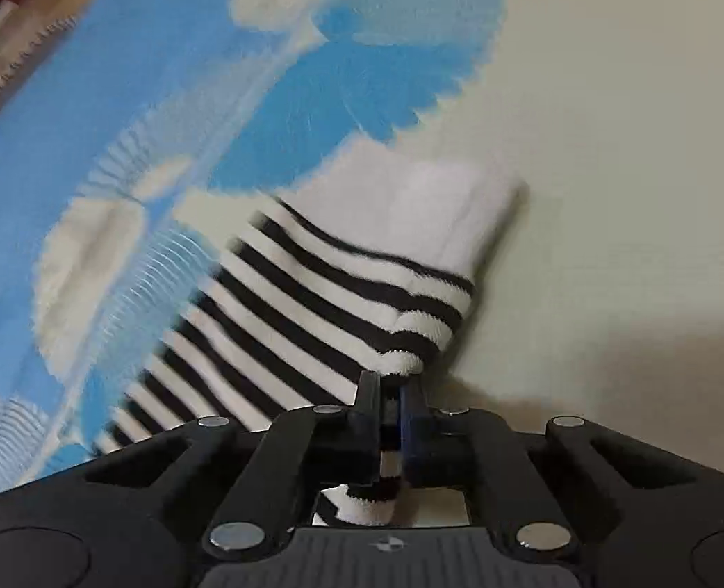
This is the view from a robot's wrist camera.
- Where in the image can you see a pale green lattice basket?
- I'd need a view that shows the pale green lattice basket, and this one doesn't.
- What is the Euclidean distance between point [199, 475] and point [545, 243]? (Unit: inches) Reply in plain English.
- Close to 6.4 inches.
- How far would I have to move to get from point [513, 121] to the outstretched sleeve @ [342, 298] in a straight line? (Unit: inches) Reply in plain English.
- Around 4.6 inches.
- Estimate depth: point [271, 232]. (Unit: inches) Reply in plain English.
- About 9.8 inches from the camera.
